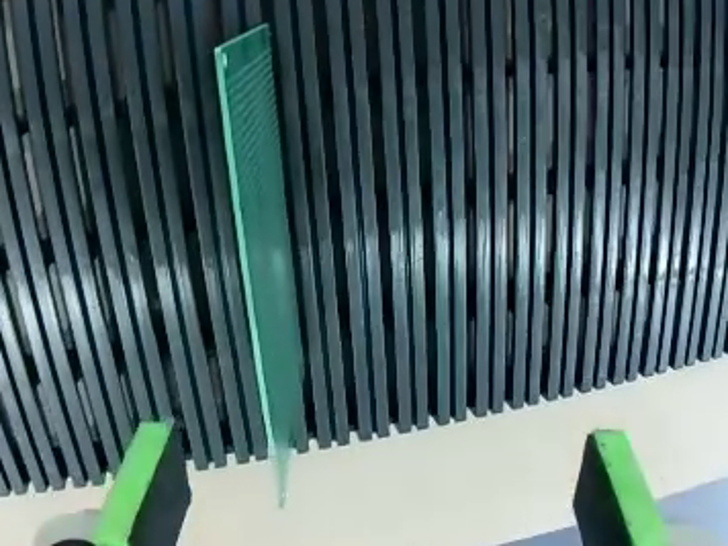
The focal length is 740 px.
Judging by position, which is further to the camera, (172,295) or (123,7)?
(172,295)

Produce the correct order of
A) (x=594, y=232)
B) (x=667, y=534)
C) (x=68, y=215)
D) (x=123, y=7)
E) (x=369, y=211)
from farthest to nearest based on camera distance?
1. (x=594, y=232)
2. (x=369, y=211)
3. (x=68, y=215)
4. (x=123, y=7)
5. (x=667, y=534)

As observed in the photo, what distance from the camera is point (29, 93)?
0.665 ft

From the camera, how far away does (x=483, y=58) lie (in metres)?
0.232

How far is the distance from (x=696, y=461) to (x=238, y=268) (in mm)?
278

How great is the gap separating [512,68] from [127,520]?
19.1 cm

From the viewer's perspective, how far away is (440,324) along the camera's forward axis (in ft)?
0.871

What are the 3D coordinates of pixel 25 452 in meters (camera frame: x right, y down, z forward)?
(-0.125, 0.067, 0.246)

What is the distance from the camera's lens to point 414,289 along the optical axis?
0.259 meters

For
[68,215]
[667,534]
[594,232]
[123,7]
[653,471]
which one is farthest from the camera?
[653,471]

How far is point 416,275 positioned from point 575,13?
0.352 feet

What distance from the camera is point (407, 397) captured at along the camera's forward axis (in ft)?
0.900

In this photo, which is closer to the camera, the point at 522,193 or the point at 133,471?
the point at 133,471

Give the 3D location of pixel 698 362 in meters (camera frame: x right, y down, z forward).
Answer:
(0.165, 0.046, 0.336)

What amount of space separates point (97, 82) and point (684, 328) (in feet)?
0.821

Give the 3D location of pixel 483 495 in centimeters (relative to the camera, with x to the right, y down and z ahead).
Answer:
(5.6, 10.5, 33.2)

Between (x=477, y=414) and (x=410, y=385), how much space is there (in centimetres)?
3.3

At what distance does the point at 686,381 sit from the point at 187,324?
9.48 inches

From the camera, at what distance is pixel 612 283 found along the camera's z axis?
0.275 m

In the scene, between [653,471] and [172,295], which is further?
[653,471]

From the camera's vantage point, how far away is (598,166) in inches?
10.07

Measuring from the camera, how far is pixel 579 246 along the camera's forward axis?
266 mm

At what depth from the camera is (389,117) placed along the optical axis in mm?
233
